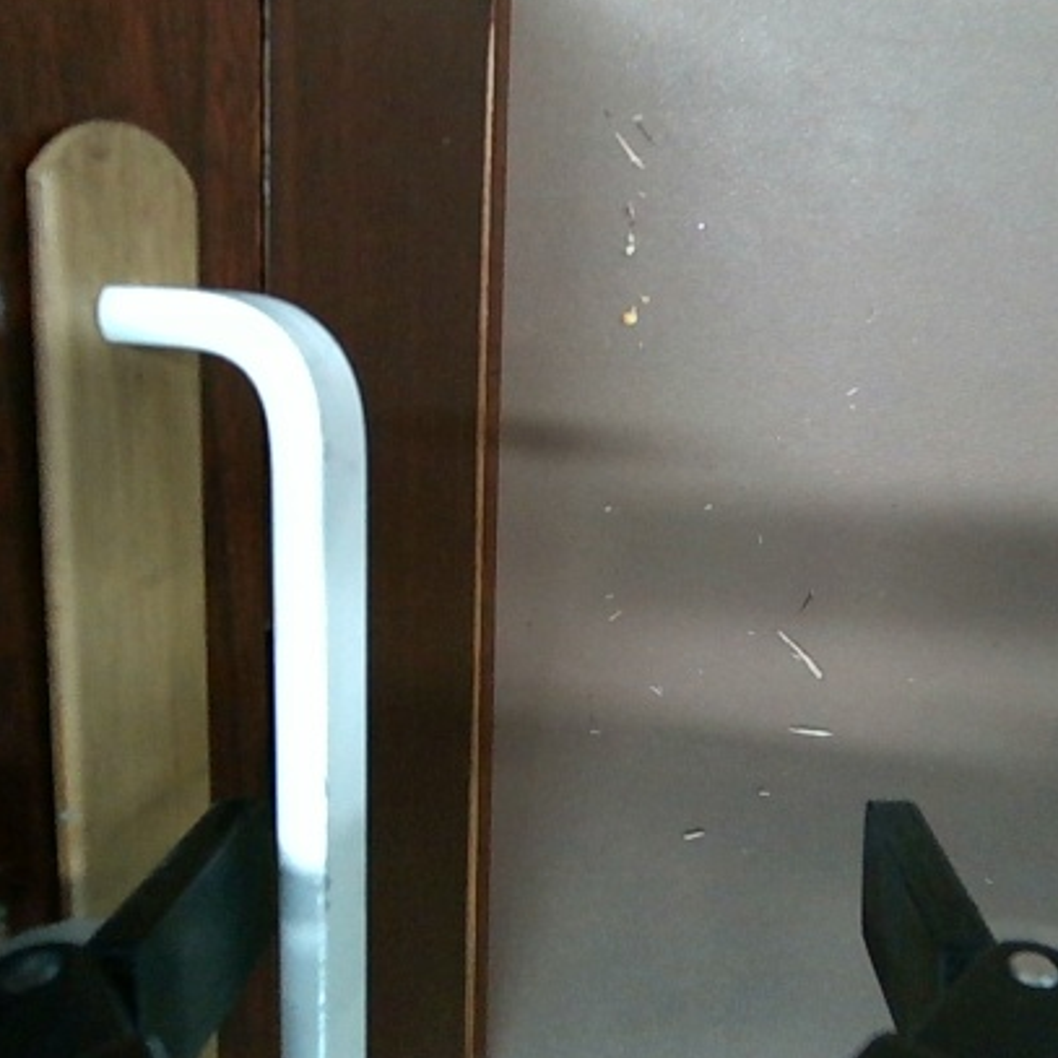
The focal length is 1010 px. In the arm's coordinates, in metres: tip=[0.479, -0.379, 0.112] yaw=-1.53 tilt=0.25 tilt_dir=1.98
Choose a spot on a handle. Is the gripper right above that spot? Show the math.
Handle: at (295, 362)
Where the gripper would land: (691, 599)
Gap right in the picture ≈ -0.020 m
Gap up in the picture ≈ 0.080 m
Picture right, in the arm's axes = (cos(yaw), sin(yaw)) = (cos(-1.53), sin(-1.53)) = (0.041, -0.999)
Picture up, in the arm's axes = (-sin(yaw), cos(yaw)) = (0.999, 0.041)
Move = gap right * picture right + gap up * picture up = -0.020 * (0.041, -0.999) + 0.080 * (0.999, 0.041) = (0.079, 0.023) m
New position = tip + move = (0.479, -0.379) + (0.079, 0.023) = (0.558, -0.356) m
Distance to move = sqrt(0.079^2 + 0.023^2) = 0.082 m
Lined up (within 0.02 m)? 0.082 >= 0.02, so no
